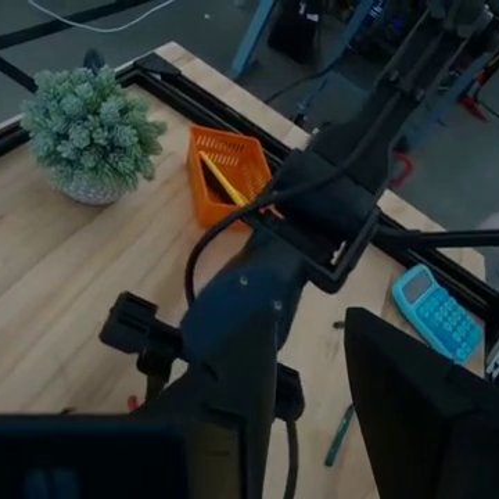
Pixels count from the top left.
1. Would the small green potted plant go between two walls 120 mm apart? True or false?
False
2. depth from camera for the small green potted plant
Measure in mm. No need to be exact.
Approx. 459 mm
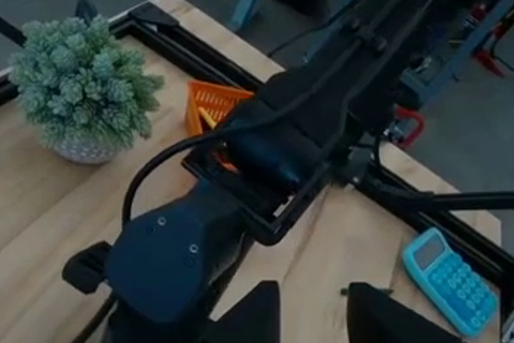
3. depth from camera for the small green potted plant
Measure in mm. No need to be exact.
Approx. 457 mm
